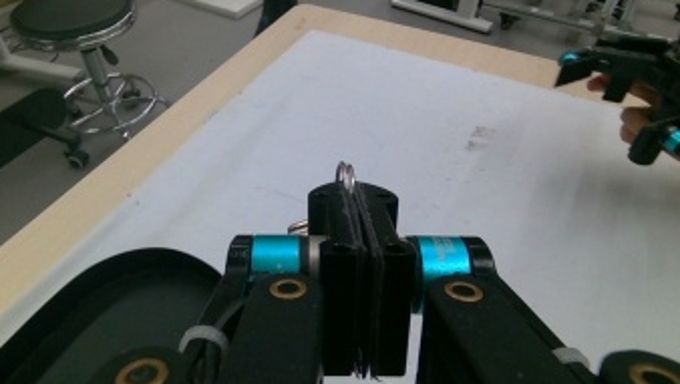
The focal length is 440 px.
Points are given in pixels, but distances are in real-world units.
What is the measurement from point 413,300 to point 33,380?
0.339 m

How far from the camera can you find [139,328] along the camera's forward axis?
1.091 feet

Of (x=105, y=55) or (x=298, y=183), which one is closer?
(x=298, y=183)

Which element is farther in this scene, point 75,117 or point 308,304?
point 75,117

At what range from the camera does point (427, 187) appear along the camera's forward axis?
1.502 feet

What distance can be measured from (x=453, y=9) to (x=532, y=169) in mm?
1895

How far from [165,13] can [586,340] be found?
7.628 ft

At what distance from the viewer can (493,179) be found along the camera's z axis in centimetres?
47.1

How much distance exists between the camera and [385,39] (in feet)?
2.311

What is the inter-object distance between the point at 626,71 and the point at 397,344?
1.373 feet

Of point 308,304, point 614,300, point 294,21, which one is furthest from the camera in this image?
point 294,21

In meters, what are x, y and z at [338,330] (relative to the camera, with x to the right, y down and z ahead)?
(0.000, 0.027, 0.085)

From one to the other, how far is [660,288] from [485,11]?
209.7 centimetres

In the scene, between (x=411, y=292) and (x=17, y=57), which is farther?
(x=17, y=57)

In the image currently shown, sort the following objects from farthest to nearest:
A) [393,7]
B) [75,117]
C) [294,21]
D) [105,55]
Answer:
1. [393,7]
2. [75,117]
3. [105,55]
4. [294,21]

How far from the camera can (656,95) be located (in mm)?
407

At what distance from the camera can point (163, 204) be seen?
1.378 feet

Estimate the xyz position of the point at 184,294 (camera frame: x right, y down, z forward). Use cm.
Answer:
(-13.1, 8.6, 35.5)

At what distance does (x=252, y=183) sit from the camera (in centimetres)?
44.6

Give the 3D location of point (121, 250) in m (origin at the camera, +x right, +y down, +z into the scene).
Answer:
(-0.198, 0.053, 0.380)

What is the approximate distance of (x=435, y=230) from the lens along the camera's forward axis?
16.53 inches

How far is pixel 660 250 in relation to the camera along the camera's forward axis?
1.388 ft

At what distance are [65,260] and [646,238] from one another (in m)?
0.537
